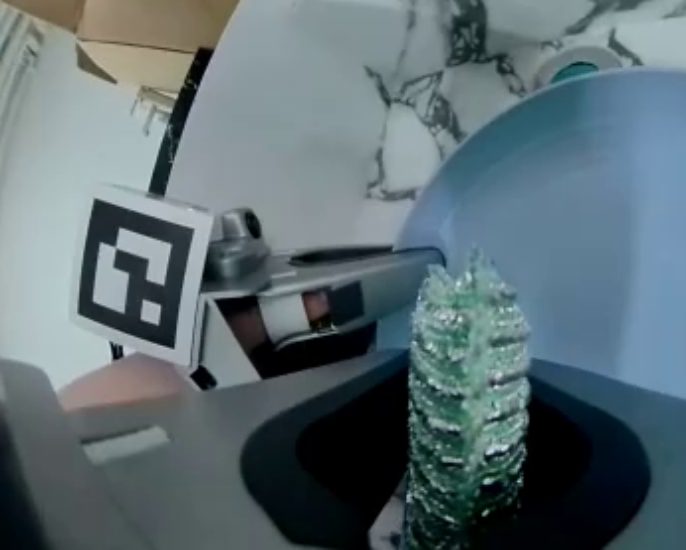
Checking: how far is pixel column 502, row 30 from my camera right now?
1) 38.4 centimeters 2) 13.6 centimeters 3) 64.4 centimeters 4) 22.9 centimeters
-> 2)
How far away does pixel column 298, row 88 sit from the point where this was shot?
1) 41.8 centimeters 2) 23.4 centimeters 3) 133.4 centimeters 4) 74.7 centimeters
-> 2)
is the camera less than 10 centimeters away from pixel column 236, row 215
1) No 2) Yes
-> 1)
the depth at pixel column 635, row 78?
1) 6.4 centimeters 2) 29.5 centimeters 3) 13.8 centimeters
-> 1)
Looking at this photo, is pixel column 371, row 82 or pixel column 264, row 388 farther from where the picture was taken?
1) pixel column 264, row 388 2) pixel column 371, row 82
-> 2)
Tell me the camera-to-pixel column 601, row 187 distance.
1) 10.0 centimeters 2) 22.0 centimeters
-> 1)
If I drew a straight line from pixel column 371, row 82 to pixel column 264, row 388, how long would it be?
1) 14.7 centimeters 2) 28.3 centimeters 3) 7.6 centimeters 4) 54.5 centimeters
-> 2)
